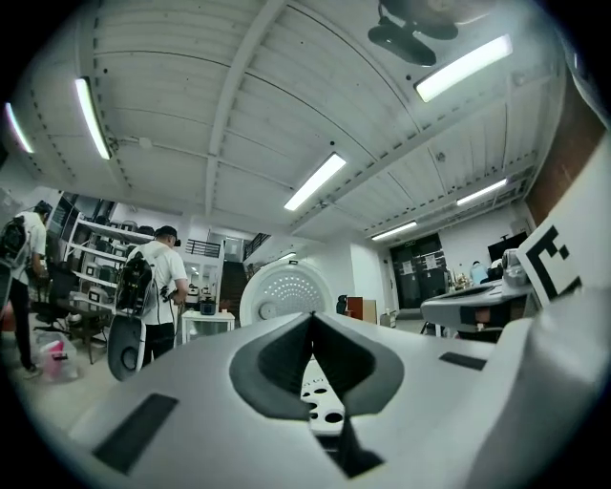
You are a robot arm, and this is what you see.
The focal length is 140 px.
The spot at (216, 315) is at a depth of 1.94 meters.
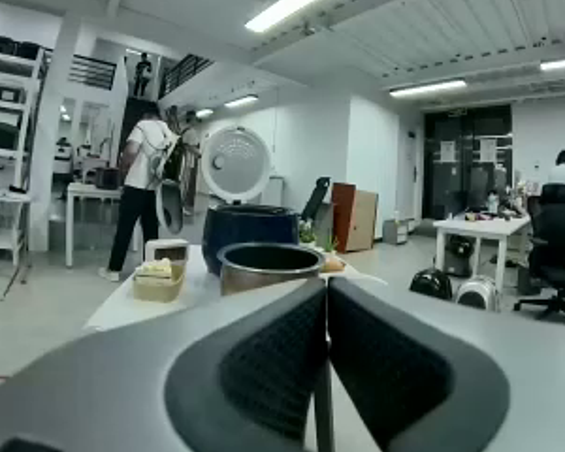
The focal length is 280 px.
The spot at (315, 204) is at a depth of 3.69 meters.
